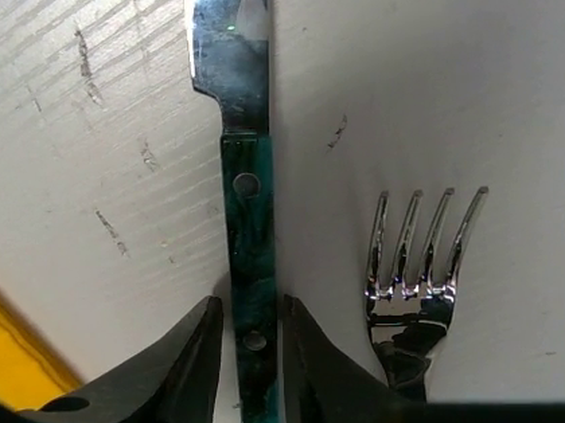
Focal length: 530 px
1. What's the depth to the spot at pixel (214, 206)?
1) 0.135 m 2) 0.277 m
1
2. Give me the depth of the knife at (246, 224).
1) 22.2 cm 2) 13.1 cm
2
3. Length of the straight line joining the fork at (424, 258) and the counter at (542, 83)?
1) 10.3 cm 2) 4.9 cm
2
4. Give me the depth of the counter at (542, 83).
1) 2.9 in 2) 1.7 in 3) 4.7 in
3
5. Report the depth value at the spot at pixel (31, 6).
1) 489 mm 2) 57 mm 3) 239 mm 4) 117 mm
4
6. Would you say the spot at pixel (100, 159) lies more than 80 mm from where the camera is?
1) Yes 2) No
1
